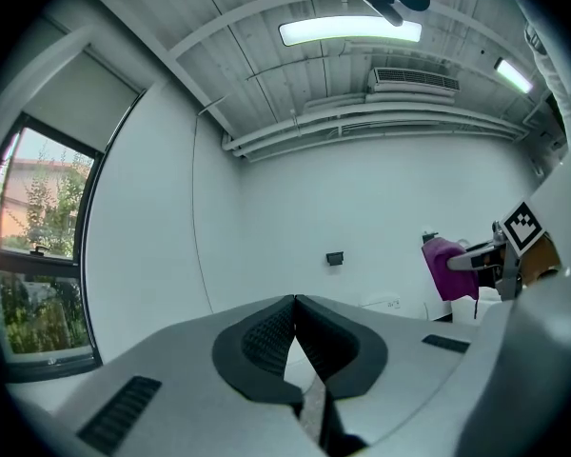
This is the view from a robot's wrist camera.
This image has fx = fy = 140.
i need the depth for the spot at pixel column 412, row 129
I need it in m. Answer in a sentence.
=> It's 1.40 meters away.
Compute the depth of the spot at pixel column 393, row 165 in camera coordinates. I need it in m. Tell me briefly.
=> About 1.51 meters from the camera.
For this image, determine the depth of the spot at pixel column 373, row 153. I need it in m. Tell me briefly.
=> Depth: 1.61 meters.
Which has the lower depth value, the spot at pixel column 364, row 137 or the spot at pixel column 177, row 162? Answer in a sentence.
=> I'd say the spot at pixel column 177, row 162.
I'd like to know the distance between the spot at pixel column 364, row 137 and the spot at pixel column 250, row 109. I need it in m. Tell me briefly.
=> Approximately 1.61 meters.
